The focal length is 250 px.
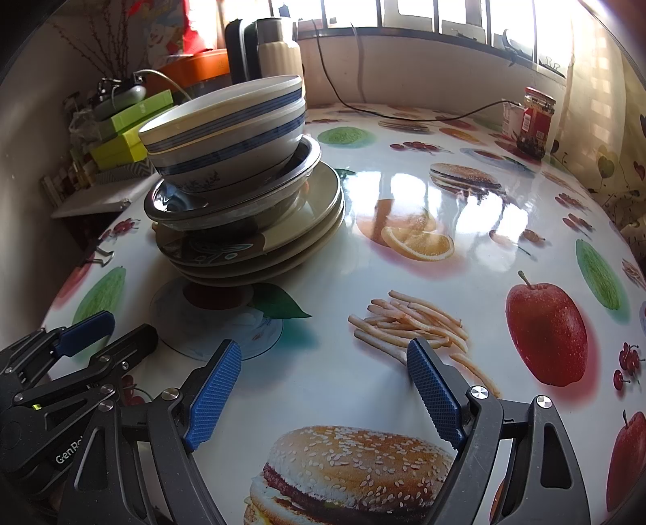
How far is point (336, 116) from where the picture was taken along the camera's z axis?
439 mm

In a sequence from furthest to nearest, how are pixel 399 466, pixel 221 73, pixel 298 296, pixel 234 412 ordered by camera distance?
pixel 221 73 → pixel 298 296 → pixel 234 412 → pixel 399 466

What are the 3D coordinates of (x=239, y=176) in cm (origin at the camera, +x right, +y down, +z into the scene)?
(-4.5, -4.7, 12.5)

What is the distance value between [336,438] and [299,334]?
0.194 ft

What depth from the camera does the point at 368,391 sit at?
10.5 centimetres

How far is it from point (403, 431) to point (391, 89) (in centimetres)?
67.8

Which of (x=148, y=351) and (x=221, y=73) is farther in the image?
(x=221, y=73)

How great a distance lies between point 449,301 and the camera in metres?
0.135

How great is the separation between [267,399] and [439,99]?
69.1cm

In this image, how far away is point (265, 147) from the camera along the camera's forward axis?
0.119m

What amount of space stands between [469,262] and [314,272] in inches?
4.30

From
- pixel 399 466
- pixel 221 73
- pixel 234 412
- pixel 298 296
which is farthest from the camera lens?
pixel 221 73

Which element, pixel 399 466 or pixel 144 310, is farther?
pixel 144 310

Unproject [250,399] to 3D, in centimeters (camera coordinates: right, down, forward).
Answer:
(-3.6, 6.8, 10.6)

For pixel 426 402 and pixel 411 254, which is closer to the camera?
pixel 426 402

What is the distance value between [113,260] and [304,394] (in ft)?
0.806

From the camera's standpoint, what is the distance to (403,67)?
45.2 cm

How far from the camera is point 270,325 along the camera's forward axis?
5.36 inches

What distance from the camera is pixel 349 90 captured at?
536 mm

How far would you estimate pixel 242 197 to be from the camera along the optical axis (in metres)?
0.118

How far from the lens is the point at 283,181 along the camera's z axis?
0.410 feet

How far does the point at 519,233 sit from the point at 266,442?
243mm

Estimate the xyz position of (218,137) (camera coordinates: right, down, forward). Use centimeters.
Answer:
(-5.0, -6.1, 10.2)
